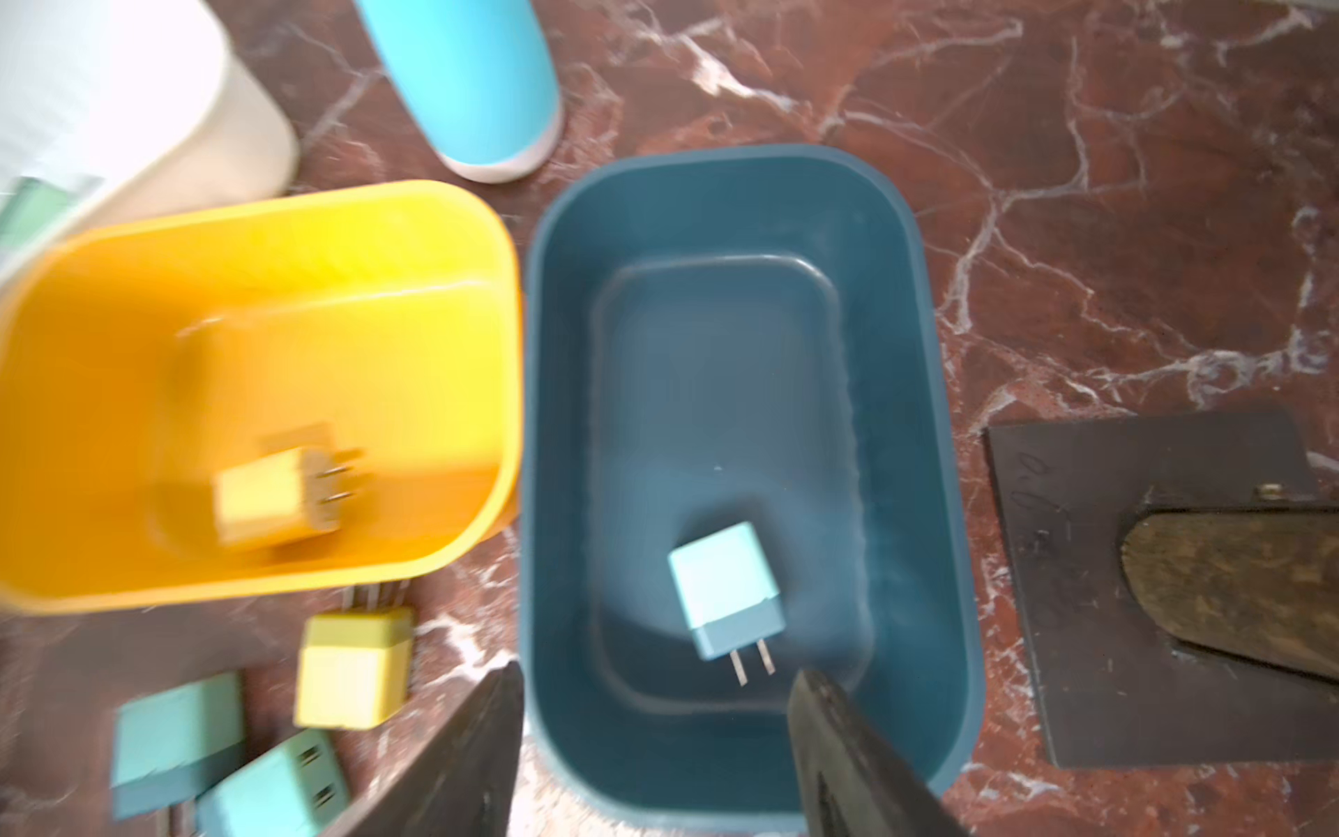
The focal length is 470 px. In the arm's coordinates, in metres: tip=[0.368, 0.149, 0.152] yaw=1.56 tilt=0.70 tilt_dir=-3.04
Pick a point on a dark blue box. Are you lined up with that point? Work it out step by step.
Dark blue box: pixel (934, 363)
Where the gripper would land if lowered straight down: (680, 603)
Offset right in the picture ≈ 0.101 m
Offset up in the picture ≈ 0.091 m
Picture right, in the arm's axes = (cos(yaw), sin(yaw)) = (cos(1.56), sin(1.56)) = (0.011, 1.000)
Picture up, in the arm's axes = (-sin(yaw), cos(yaw)) = (-1.000, 0.011)
Move = offset right · picture right + offset up · picture up = 0.101 · (0.011, 1.000) + 0.091 · (-1.000, 0.011) = (-0.090, 0.102) m
Goal = tip + move = (0.368, 0.149) + (-0.090, 0.102) = (0.278, 0.251) m
Distance to move = √((-0.090)² + 0.102²) = 0.136 m
Lined up (within 0.02 m)? 0.136 ≥ 0.02, so no
